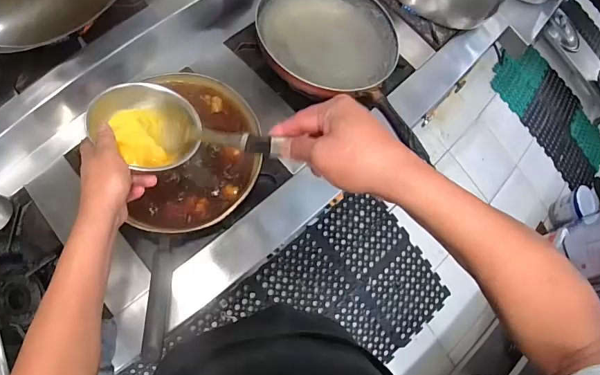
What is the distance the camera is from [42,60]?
0.636 m

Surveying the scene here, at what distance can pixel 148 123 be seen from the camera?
586 mm

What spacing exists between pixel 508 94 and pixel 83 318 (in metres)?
2.150

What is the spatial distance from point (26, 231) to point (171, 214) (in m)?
0.281

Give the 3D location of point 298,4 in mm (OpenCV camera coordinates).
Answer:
(18, -367, 816)

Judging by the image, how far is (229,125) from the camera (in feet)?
2.266

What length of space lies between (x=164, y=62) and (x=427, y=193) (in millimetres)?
650

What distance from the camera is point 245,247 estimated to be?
0.729 metres

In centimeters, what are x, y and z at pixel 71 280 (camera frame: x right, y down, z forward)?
(-22.4, 9.3, 37.1)

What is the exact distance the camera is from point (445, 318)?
5.091 ft

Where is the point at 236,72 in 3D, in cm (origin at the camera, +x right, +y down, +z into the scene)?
(-11.9, -22.8, 82.4)

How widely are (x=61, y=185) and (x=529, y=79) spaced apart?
2247mm

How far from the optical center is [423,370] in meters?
1.472

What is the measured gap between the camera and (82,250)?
15.39 inches

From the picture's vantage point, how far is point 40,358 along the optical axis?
319mm

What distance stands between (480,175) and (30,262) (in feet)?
5.696

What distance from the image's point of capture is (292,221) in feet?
2.586
